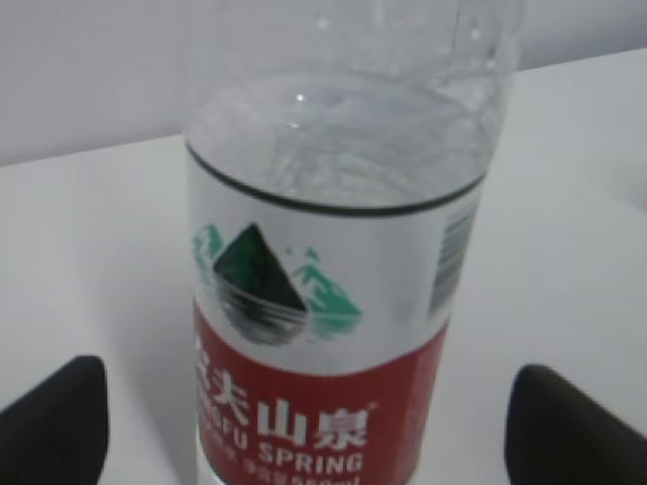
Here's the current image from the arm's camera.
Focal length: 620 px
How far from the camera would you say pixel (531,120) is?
approximately 46.0 centimetres
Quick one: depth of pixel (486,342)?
approximately 25.9 centimetres
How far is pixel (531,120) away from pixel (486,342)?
approximately 25.5 centimetres
